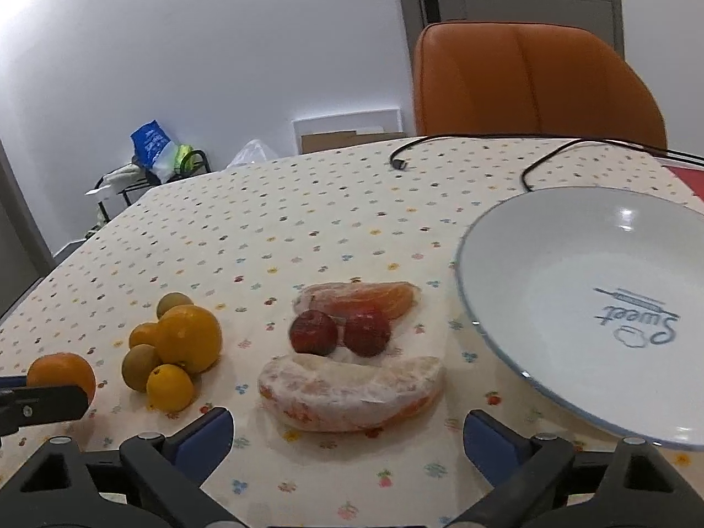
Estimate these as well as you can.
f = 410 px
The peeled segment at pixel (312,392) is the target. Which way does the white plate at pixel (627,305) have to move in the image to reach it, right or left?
left
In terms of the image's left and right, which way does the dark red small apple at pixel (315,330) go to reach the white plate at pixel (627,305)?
right
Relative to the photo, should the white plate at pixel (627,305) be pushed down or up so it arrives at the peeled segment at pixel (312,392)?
down
